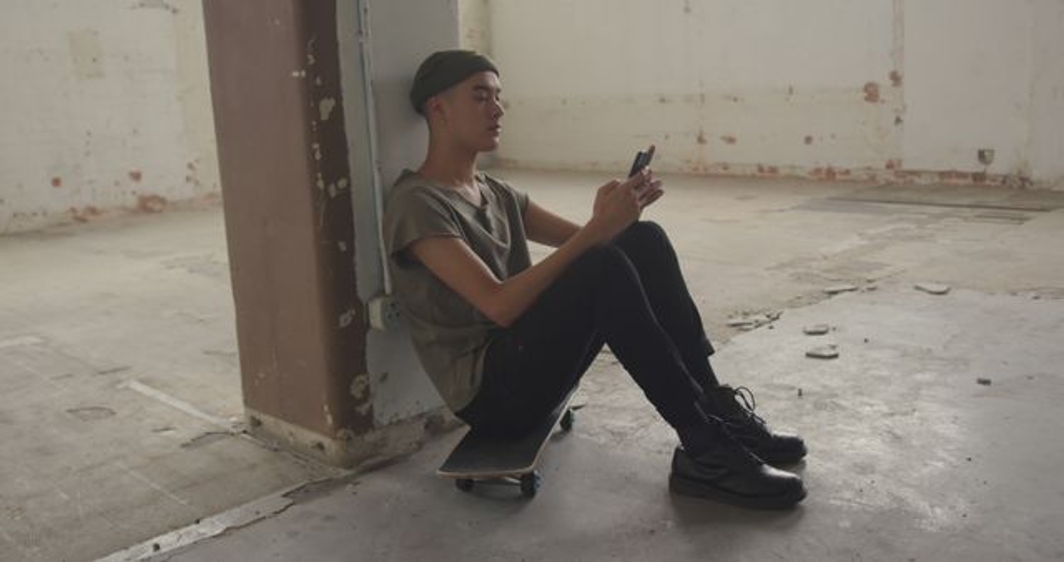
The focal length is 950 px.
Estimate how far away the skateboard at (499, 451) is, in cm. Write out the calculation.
Edges: (437, 471), (574, 422)
Real span ≈ 32.1 cm
Span in the image = √((574 − 437)² + (471 − 422)²) = 145 px
Distance = focal length × real span / span in the image = 950 × 32.1 / 145 = 210.3 cm
